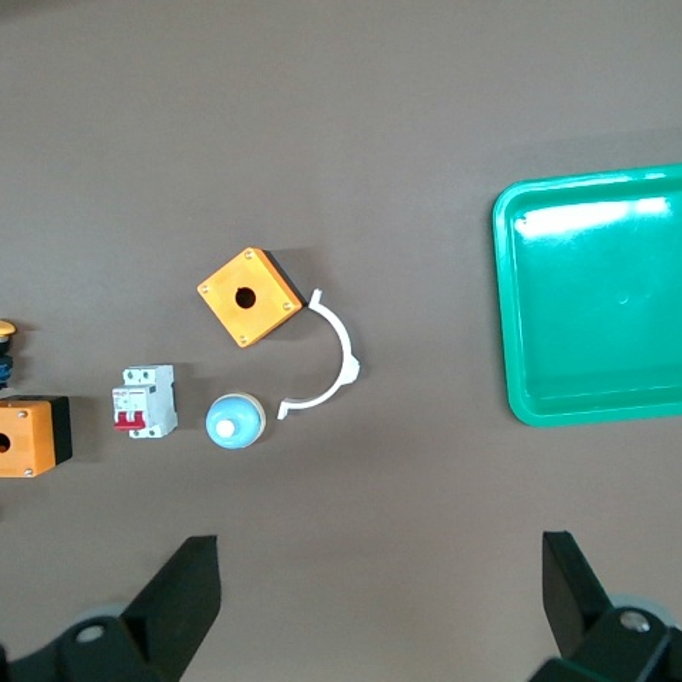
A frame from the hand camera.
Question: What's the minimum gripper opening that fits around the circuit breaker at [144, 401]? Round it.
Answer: The true width of the circuit breaker at [144, 401] is 6 centimetres.

